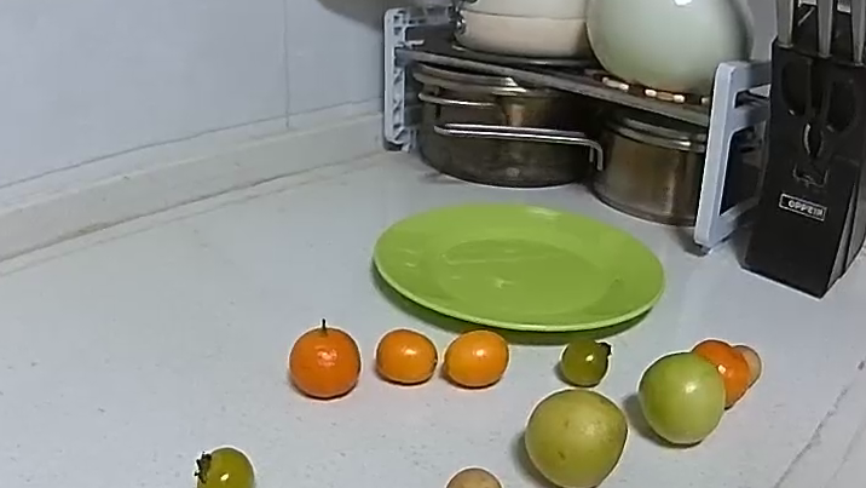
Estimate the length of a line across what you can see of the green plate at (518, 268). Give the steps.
Real size ≈ 21.9 cm
Opposite edges: (372, 248), (663, 290)
Size in pixels = sqrt((663 - 372)^2 + (290 - 248)^2) = 294 px
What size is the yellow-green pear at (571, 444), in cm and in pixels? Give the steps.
Real size ≈ 4.8 cm
Opposite edges: (551, 484), (597, 393)
Size in pixels = sqrt((597 - 551)^2 + (484 - 393)^2) = 102 px
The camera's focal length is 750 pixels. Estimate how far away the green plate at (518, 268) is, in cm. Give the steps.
Depth = focal length * real size / size in pixels = 750 * 21.9 / 294 = 55.9 cm
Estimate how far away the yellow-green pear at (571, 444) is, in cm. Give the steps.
Depth = focal length * real size / size in pixels = 750 * 4.8 / 102 = 35.3 cm
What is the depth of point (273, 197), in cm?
71.7
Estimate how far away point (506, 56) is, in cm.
68.4
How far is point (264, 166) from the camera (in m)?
0.75
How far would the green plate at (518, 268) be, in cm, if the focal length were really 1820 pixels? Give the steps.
Depth = focal length * real size / size in pixels = 1820 * 21.9 / 294 = 135.6 cm
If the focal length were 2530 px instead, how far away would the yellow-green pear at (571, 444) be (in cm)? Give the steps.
Depth = focal length * real size / size in pixels = 2530 * 4.8 / 102 = 119.1 cm
